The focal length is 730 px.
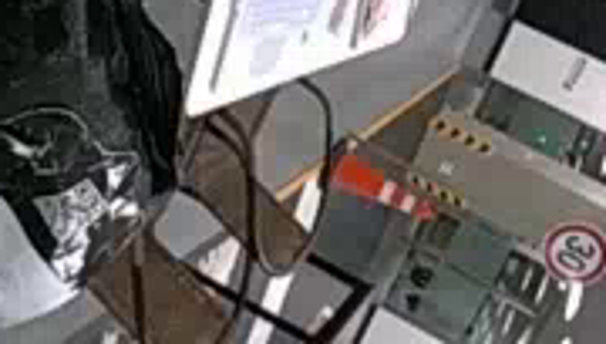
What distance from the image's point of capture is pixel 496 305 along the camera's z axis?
9467mm

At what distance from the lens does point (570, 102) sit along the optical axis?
30.132ft

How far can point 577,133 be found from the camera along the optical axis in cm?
918.6

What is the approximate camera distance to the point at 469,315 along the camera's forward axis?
374.50 inches

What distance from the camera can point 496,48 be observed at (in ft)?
30.669

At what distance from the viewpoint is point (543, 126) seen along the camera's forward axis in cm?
917.0

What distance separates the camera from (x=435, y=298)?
31.227 ft

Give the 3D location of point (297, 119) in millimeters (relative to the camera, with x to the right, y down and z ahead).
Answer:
(-22, -297, 4302)

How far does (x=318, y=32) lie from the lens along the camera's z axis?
1.393m

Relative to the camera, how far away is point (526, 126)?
30.150 ft
